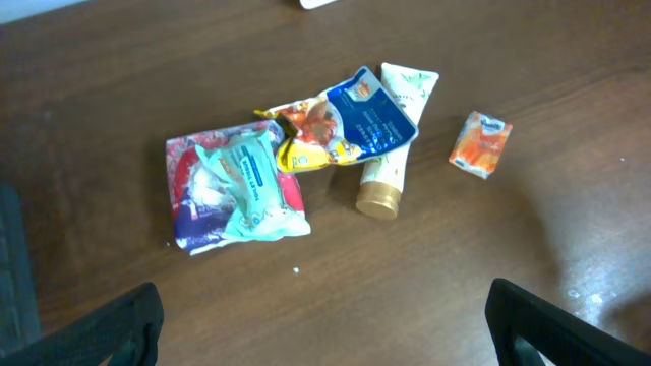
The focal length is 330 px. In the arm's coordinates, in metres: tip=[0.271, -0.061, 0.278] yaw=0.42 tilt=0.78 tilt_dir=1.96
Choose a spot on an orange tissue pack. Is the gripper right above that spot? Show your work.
Orange tissue pack: at (484, 132)
Where the gripper would land: (317, 296)
Gap right in the image ≈ 0.205 m
Gap up in the image ≈ 0.193 m
Image right, in the arm's axes = (cos(yaw), sin(yaw)) = (cos(0.42), sin(0.42)) = (0.913, 0.408)
Image up, in the arm's axes = (-sin(yaw), cos(yaw)) = (-0.408, 0.913)
Move = gap right × image right + gap up × image up = 0.205 × (0.913, 0.408) + 0.193 × (-0.408, 0.913) = (0.108, 0.260) m
Goal = tip + move = (0.271, -0.061) + (0.108, 0.260) = (0.379, 0.199) m
Length of the move = √(0.108² + 0.260²) = 0.282 m
Lined up (within 0.02 m)? 0.282 ≥ 0.02, so no
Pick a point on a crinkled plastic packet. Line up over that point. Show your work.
Crinkled plastic packet: at (349, 126)
Where the gripper would land: (317, 296)
Gap right in the image ≈ 0.035 m
Gap up in the image ≈ 0.191 m
Image right, in the arm's axes = (cos(yaw), sin(yaw)) = (cos(0.42), sin(0.42)) = (0.913, 0.408)
Image up, in the arm's axes = (-sin(yaw), cos(yaw)) = (-0.408, 0.913)
Move = gap right × image right + gap up × image up = 0.035 × (0.913, 0.408) + 0.191 × (-0.408, 0.913) = (-0.046, 0.189) m
Goal = tip + move = (0.271, -0.061) + (-0.046, 0.189) = (0.225, 0.128) m
Length of the move = √((-0.046)² + 0.189²) = 0.195 m
Lined up before the move (within 0.02 m)? 0.195 ≥ 0.02, so no
